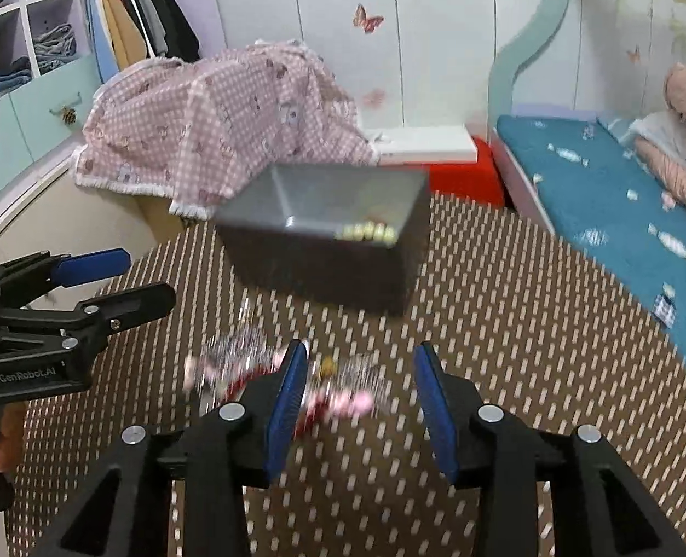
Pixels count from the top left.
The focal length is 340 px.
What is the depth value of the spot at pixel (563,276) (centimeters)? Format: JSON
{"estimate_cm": 22.7}

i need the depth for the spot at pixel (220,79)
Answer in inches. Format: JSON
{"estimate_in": 27.3}

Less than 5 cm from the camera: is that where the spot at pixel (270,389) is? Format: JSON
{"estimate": false}

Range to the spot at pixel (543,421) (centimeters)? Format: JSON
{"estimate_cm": 15.4}

